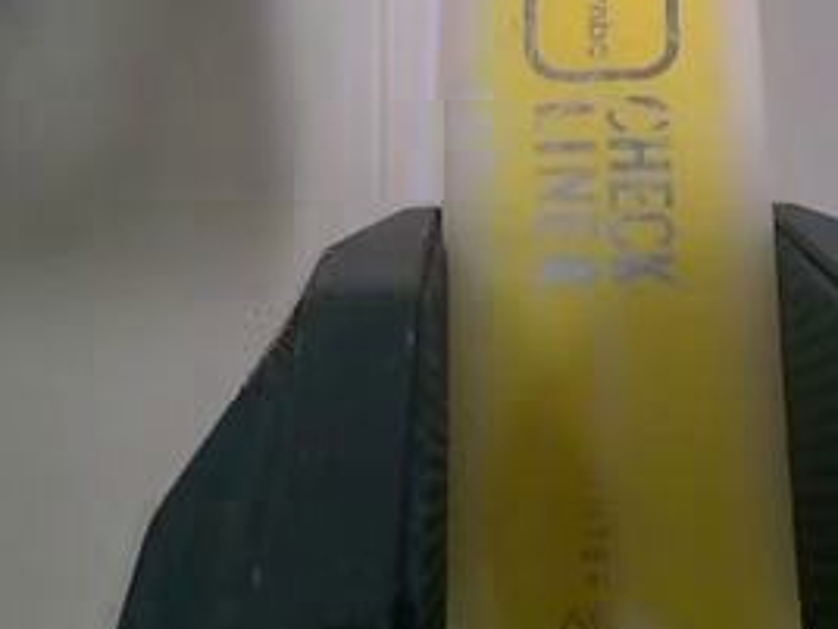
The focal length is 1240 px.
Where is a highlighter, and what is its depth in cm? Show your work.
Position in the image: (595, 186)
Edges: (446, 204), (768, 202)
Apparent span = √((768 - 446)² + (204 - 202)²) = 322 px
Real span ≈ 2.3 cm
Distance from the camera = focal length × real span / apparent span = 1240 × 2.3 / 322 = 8.9 cm
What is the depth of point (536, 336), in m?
0.083
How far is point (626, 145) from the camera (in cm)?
8.7
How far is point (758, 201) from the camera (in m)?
0.086
